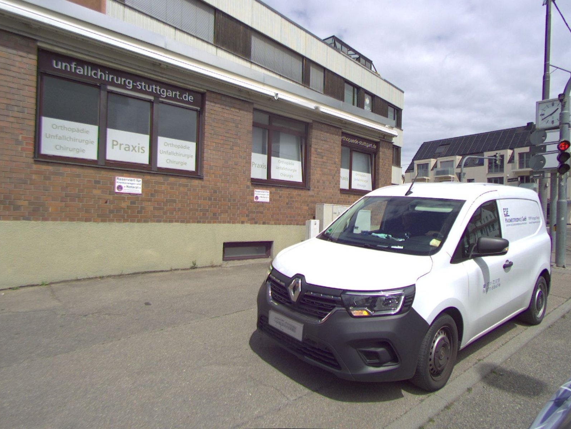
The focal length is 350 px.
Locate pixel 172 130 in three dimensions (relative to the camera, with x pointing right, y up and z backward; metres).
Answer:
(-2.34, 1.69, -7.38)

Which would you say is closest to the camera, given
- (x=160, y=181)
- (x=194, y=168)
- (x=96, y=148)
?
(x=96, y=148)

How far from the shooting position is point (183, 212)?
7.40 m

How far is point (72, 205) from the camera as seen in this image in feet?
20.0

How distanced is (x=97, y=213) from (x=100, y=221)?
0.46 ft

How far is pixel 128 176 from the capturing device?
264 inches

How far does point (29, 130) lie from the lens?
5.68 m

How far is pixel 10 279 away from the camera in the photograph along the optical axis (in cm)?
556

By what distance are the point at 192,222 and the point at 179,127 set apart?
1950 mm

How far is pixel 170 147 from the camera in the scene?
7356mm

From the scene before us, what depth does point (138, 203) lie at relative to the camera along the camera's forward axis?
22.3 ft

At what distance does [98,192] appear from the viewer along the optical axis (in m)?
6.34

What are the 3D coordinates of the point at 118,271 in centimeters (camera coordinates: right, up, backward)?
(-309, -102, -658)

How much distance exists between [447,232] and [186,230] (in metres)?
5.45

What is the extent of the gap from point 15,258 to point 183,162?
131 inches

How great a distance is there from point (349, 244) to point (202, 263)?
4.88 meters

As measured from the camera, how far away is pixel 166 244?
23.5 ft

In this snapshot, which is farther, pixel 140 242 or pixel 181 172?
pixel 181 172

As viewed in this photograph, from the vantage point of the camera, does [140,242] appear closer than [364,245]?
No

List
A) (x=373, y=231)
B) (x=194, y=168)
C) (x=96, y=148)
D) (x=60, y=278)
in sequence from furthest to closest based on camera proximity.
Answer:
(x=194, y=168), (x=96, y=148), (x=60, y=278), (x=373, y=231)

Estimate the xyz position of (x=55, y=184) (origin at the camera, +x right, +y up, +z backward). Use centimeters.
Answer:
(-383, 48, -591)

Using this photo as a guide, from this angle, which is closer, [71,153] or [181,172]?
[71,153]

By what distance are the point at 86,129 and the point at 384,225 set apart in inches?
212
